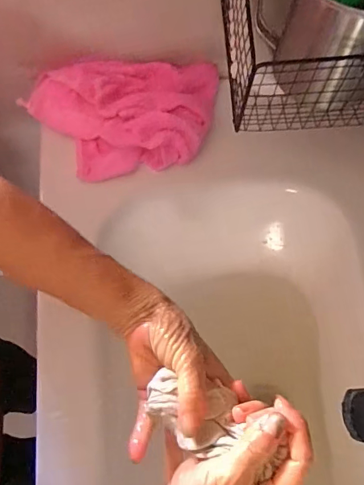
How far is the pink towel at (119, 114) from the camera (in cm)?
50.2
